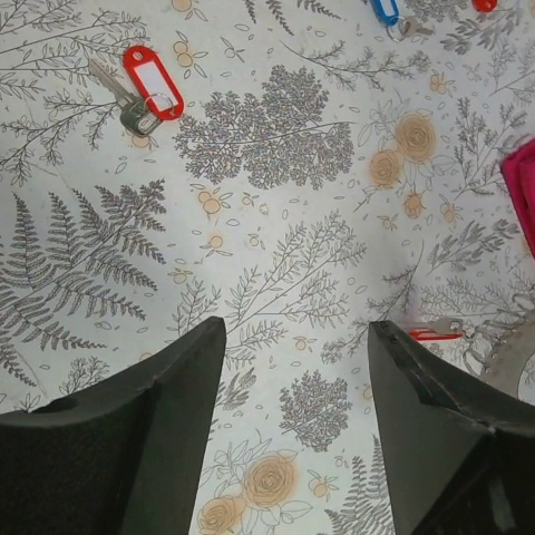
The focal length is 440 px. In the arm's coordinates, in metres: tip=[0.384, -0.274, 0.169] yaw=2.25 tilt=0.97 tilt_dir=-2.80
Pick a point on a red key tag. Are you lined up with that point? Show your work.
Red key tag: at (144, 67)
Spot straight below the gripper: (197, 303)
Offset right in the picture: about -0.035 m
Offset up in the picture: about 0.149 m
Picture right, in the arm's axes = (cos(yaw), sin(yaw)) = (cos(2.25), sin(2.25)) = (-0.628, 0.778)
Picture up, in the arm's axes = (-sin(yaw), cos(yaw)) = (-0.778, -0.628)
Move = offset right * picture right + offset up * picture up = -0.035 * (-0.628, 0.778) + 0.149 * (-0.778, -0.628) = (-0.094, -0.121) m
Goal = tip + move = (0.384, -0.274) + (-0.094, -0.121) = (0.290, -0.395) m
Length of the move = sqrt((-0.094)^2 + (-0.121)^2) = 0.153 m
Lined up (within 0.02 m)? 0.153 >= 0.02, so no
